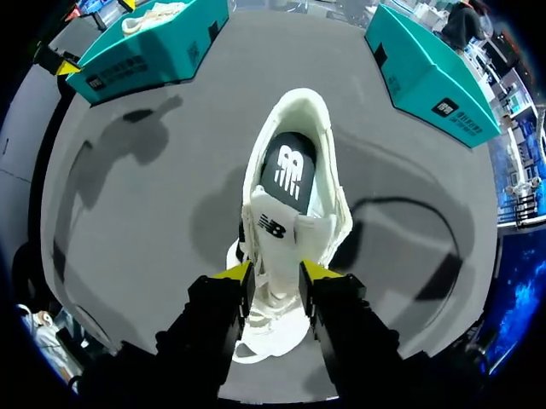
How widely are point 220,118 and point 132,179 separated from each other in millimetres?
178

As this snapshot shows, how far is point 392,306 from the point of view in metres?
0.214

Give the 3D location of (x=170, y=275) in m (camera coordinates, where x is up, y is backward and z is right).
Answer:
(-0.114, -0.209, -0.153)

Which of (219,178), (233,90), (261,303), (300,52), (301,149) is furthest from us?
(300,52)

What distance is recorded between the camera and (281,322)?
15.0 centimetres

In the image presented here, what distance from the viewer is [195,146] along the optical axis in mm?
242

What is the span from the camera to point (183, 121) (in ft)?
0.815

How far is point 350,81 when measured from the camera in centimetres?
28.0

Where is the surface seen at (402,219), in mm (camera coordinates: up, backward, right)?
(-37, -240, 202)

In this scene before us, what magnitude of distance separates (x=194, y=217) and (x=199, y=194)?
32 mm

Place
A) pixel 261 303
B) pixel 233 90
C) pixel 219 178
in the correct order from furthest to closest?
pixel 233 90, pixel 219 178, pixel 261 303

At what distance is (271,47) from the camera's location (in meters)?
0.287

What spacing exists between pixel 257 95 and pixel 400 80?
0.919 feet

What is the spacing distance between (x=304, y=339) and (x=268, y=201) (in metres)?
0.223

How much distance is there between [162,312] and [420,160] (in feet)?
1.704

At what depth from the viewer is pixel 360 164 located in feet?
0.822

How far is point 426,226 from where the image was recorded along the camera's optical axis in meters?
0.240

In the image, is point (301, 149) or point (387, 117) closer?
point (301, 149)

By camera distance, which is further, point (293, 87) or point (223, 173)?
point (293, 87)

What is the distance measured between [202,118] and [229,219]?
165mm

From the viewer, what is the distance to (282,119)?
0.548 feet

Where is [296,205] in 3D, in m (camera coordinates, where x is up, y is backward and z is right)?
(-0.010, -0.194, 0.021)

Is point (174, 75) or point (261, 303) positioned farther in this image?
point (174, 75)
